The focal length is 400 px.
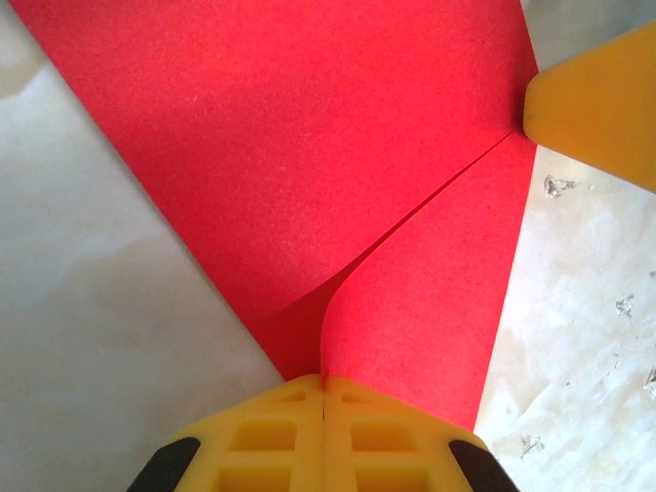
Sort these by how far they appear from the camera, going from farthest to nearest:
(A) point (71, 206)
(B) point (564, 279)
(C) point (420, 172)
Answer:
(B) point (564, 279), (C) point (420, 172), (A) point (71, 206)

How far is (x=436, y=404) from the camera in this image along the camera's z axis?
0.353 ft

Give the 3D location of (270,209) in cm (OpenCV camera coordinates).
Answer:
(-1.0, -0.8, 8.3)

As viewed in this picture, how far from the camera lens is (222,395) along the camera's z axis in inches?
3.39

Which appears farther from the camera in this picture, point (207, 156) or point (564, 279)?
point (564, 279)

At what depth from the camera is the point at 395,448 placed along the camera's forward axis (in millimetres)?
73

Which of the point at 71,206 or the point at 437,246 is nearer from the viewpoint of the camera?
the point at 71,206

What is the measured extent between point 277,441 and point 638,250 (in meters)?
0.13

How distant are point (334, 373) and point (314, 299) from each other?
1.9cm

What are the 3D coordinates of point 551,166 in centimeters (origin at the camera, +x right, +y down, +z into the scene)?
(6.4, -2.3, 11.1)

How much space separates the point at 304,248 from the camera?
0.286ft

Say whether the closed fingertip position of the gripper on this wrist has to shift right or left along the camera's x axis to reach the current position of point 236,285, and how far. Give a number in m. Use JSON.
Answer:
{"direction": "left", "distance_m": 0.018}

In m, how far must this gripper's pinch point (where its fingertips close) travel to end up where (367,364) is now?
0.01

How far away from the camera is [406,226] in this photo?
0.313ft

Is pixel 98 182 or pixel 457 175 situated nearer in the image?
pixel 98 182

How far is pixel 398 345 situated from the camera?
100mm

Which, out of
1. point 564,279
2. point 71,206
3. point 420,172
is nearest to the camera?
point 71,206

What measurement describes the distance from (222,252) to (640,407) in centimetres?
16.3

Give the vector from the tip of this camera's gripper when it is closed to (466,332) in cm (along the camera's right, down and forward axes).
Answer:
(3.8, -1.2, 1.4)

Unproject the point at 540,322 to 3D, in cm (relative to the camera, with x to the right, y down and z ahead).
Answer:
(6.6, 2.2, 12.0)

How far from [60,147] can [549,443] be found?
15.8 centimetres

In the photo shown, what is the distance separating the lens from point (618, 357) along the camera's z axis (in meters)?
0.14

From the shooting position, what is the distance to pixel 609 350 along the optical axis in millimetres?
135

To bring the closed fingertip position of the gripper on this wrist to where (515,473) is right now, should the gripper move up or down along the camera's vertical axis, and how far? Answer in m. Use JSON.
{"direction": "down", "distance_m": 0.037}

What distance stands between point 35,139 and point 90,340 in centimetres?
3.7

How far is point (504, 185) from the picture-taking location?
0.343ft
